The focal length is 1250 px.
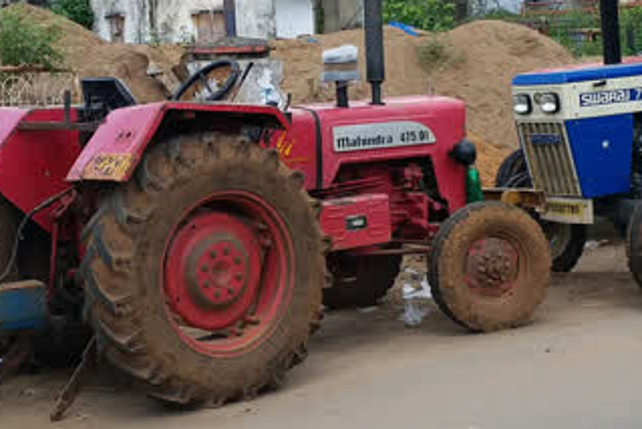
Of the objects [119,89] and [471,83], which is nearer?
[119,89]

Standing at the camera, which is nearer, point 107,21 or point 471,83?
point 471,83

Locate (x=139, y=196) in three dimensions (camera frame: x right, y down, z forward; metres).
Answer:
(-0.84, -0.08, 5.81)

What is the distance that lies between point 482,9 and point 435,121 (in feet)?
118

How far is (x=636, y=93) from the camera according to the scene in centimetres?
820

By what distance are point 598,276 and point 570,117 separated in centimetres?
148

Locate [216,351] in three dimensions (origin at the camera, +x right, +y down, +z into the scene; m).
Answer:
(-0.51, 0.66, 6.10)

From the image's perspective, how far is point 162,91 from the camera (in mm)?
19353

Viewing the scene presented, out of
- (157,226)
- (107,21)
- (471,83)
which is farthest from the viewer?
(107,21)

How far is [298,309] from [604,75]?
114 inches

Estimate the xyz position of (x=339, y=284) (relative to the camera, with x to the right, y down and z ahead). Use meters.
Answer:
(0.11, 0.45, 8.19)

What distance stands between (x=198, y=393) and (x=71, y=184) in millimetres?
1217

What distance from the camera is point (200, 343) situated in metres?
6.16

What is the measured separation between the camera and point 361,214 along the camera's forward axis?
732cm

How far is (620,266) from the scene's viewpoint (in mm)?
9347

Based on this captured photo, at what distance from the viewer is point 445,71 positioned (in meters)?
20.4

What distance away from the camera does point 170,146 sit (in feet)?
19.6

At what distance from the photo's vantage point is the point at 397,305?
8.58 m

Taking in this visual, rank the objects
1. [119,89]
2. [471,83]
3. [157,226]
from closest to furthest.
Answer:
[157,226]
[119,89]
[471,83]

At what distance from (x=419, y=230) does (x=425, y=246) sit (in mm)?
207

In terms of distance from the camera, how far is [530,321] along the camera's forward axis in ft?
24.9

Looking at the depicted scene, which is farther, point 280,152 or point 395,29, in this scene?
point 395,29

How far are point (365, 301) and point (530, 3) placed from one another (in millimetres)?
35974
